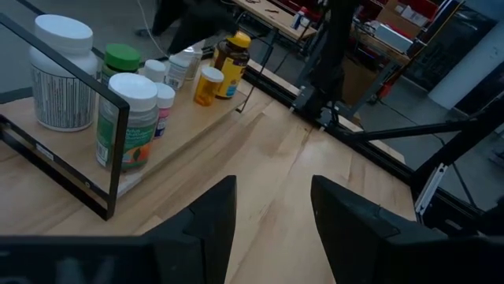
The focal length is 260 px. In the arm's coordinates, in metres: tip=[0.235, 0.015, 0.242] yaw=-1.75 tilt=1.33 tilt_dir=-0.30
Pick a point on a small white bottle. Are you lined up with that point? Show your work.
Small white bottle: pixel (154, 70)
Spot straight below the gripper: below the image
Offset right in the image ~ -0.128 m
Offset up in the image ~ 0.334 m
Image right, in the arm's axes = (cos(yaw), sin(yaw)) = (cos(-1.75), sin(-1.75)) = (-0.178, -0.984)
Image up, in the arm's axes = (-sin(yaw), cos(yaw)) = (0.984, -0.178)
Move = offset right * image right + offset up * image up = -0.128 * (-0.178, -0.984) + 0.334 * (0.984, -0.178) = (0.351, 0.067) m
Goal = tip + move = (0.235, 0.015) + (0.351, 0.067) = (0.586, 0.082) m
Distance to move = sqrt(0.351**2 + 0.067**2) = 0.357 m
Lined up (within 0.02 m)? 0.357 >= 0.02, so no
